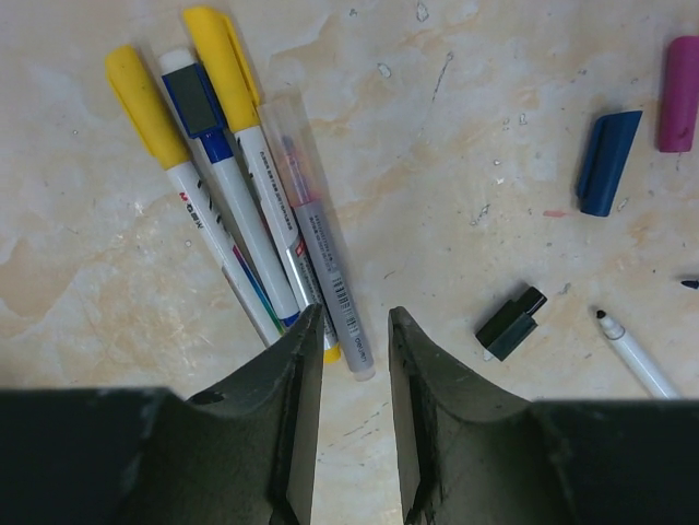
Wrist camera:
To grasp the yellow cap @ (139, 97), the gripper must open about 13 millimetres.
